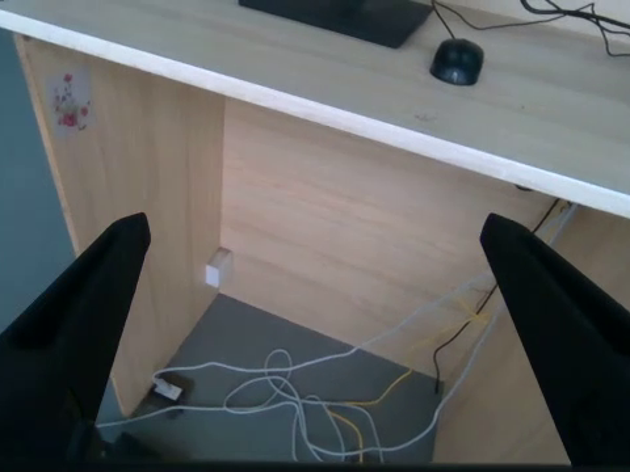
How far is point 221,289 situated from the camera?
1.362m

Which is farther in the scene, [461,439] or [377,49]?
[461,439]

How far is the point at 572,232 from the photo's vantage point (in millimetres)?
810

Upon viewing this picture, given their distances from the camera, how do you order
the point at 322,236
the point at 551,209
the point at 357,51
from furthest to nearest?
the point at 322,236 → the point at 551,209 → the point at 357,51

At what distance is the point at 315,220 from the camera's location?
1079 mm

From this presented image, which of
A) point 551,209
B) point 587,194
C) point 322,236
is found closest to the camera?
point 587,194

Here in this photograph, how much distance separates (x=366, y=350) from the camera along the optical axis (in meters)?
1.320

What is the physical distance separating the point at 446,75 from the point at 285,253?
803mm

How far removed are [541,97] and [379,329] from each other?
2.995 feet

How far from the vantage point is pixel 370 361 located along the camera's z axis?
4.240ft

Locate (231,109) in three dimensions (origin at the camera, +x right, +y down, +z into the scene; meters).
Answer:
(-0.182, -0.278, 0.953)

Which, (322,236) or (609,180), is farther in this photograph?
(322,236)

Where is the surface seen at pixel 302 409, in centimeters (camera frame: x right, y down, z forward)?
(-3.3, 47.3, 117.5)

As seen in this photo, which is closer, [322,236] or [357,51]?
[357,51]

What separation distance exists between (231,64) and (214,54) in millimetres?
26

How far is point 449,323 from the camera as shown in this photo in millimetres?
1167

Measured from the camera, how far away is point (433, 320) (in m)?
1.177

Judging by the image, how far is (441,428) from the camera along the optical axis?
1.176m

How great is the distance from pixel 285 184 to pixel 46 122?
61.6 centimetres

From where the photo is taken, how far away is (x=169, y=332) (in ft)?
3.656

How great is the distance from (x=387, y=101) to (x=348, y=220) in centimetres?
68.6

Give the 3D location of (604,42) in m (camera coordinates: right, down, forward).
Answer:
(0.463, -0.311, 0.731)

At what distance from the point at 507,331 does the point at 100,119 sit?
0.886 metres
